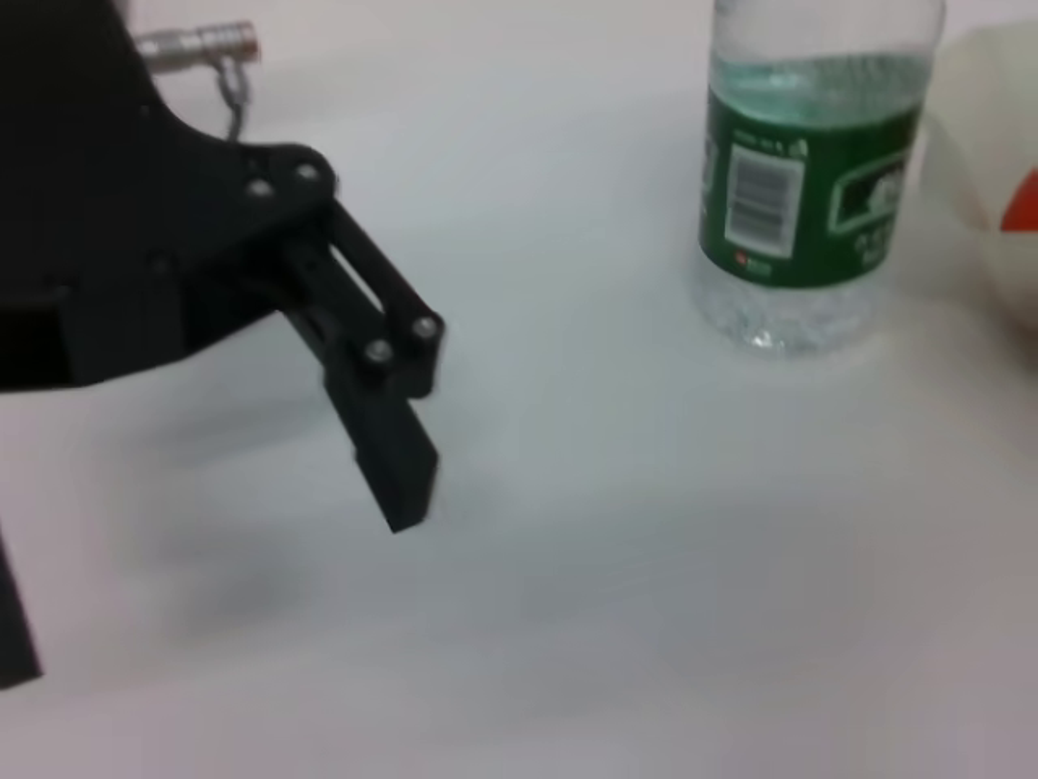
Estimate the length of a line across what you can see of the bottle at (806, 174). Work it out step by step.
Physical size ≈ 5.6 cm
Edges: (703, 167), (904, 182)
Size in pixels = √((904 - 703)² + (182 - 167)²) = 202 px
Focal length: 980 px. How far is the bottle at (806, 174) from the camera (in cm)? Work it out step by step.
Depth = focal length · physical size / size in pixels = 980 · 5.6 / 202 = 27.2 cm
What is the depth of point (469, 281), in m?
0.356
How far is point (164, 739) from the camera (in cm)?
23.1
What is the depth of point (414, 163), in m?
0.422
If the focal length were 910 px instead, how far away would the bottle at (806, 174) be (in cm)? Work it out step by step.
Depth = focal length · physical size / size in pixels = 910 · 5.6 / 202 = 25.2 cm
